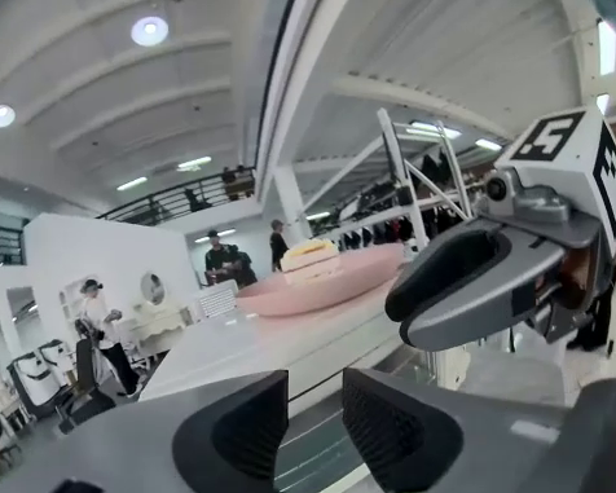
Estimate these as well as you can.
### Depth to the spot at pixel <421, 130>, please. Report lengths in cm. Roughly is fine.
about 114 centimetres

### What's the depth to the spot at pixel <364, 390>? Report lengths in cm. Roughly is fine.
about 7 centimetres

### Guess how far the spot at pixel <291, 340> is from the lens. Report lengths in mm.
about 155 millimetres

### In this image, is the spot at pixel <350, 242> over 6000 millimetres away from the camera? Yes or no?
no

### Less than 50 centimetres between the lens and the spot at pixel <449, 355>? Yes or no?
yes

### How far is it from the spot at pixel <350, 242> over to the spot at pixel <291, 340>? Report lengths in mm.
about 2788 millimetres

